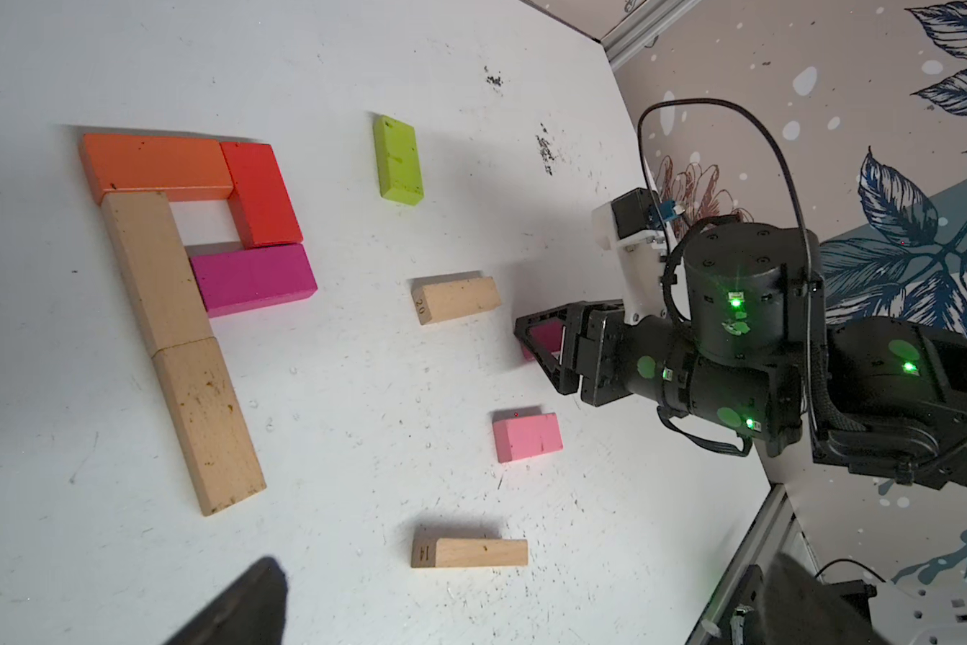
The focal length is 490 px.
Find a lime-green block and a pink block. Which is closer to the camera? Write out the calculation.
Lime-green block: at (397, 146), depth ≈ 37.5 cm
Pink block: at (262, 276), depth ≈ 26.9 cm
Compare the depths: 26.9 < 37.5
Closer: pink block
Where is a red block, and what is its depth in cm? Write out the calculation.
Location: (262, 212)
Opposite edges: (238, 143), (274, 244)
Size in pixels = √((274 − 238)² + (244 − 143)²) = 107 px
True size ≈ 6.0 cm
Distance from the camera = focal length × true size / size in pixels = 490 × 6.0 / 107 = 27.5 cm
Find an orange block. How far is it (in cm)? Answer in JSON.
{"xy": [176, 164], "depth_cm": 25.5}
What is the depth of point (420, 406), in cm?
33.2
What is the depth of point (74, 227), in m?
0.228
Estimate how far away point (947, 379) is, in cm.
26.0
